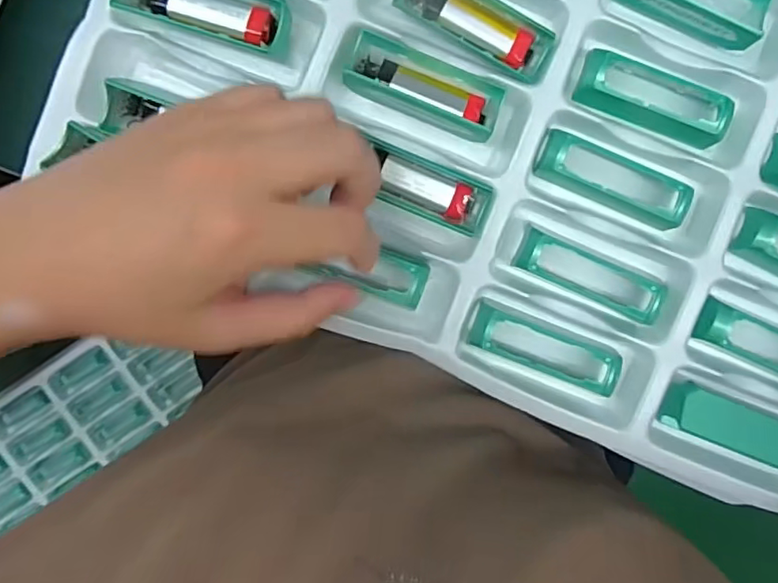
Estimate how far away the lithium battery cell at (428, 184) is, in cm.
29.4
